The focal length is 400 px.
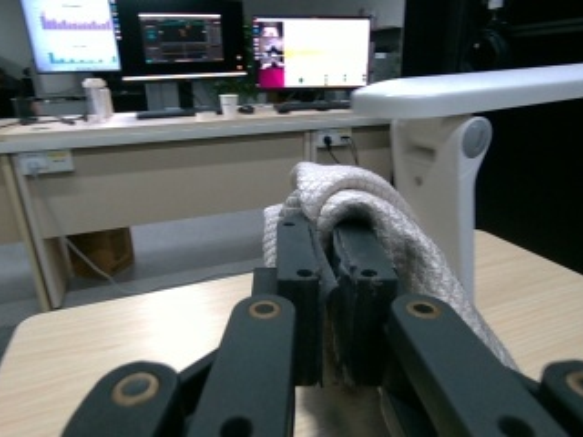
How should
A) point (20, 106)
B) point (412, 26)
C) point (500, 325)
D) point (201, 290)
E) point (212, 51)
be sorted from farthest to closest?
point (212, 51) → point (20, 106) → point (412, 26) → point (201, 290) → point (500, 325)

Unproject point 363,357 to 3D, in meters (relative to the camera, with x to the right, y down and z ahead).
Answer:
(0.014, 0.028, 0.079)

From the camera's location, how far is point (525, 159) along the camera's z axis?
1332mm

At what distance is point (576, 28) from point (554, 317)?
1.001 metres

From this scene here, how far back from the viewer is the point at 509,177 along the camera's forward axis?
1.399 metres

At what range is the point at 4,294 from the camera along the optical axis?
1795 mm

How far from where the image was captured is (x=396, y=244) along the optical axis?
0.101m

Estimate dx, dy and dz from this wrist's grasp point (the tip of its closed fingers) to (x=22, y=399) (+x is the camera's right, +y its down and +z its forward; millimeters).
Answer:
(-282, 177, 283)

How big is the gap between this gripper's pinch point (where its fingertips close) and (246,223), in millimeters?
2467

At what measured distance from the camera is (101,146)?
1519mm

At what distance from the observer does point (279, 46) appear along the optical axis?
6.529ft

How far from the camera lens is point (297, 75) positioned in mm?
2056

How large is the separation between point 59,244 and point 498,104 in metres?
1.994

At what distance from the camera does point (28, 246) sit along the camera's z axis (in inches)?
60.37

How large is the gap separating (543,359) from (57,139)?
158.1 cm

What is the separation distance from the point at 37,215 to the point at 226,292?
131.0 centimetres

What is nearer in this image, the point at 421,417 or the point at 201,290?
the point at 421,417

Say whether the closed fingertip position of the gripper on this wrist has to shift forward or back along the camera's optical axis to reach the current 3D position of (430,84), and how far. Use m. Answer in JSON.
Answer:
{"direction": "forward", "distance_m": 0.024}

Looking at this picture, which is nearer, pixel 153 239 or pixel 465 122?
pixel 465 122

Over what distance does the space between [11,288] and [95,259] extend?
402 millimetres

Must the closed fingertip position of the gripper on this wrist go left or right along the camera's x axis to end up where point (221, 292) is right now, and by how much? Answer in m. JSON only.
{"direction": "left", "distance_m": 0.113}

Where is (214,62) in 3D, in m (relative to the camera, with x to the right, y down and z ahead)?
(-0.384, -0.771, 1.951)

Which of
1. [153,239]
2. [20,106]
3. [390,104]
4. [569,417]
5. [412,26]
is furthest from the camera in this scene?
[153,239]

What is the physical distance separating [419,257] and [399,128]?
78mm

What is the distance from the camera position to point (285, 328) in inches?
2.54

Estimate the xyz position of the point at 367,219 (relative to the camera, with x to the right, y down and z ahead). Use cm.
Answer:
(1.9, 0.0, 10.3)

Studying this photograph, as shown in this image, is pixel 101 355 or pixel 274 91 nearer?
pixel 101 355
